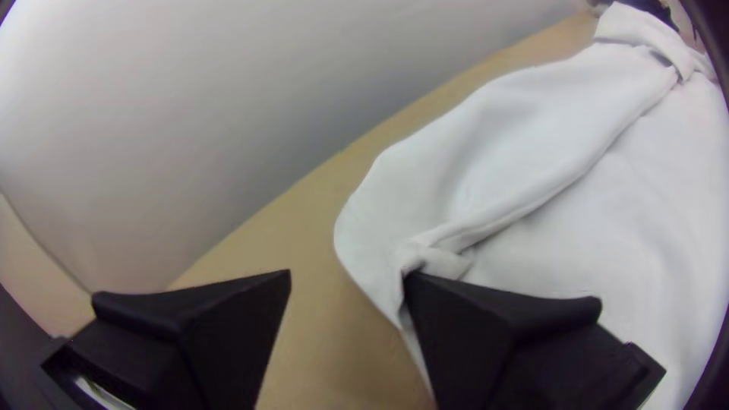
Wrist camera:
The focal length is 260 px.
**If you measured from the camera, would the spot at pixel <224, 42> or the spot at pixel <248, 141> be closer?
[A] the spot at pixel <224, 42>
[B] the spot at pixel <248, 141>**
A

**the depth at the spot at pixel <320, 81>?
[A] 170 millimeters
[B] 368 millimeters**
B

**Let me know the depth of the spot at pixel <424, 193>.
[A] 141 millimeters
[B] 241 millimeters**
A

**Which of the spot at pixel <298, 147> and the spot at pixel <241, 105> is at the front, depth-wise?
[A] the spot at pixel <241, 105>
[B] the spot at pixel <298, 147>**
A

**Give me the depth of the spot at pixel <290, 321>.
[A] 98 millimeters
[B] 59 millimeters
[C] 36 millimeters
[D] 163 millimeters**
D

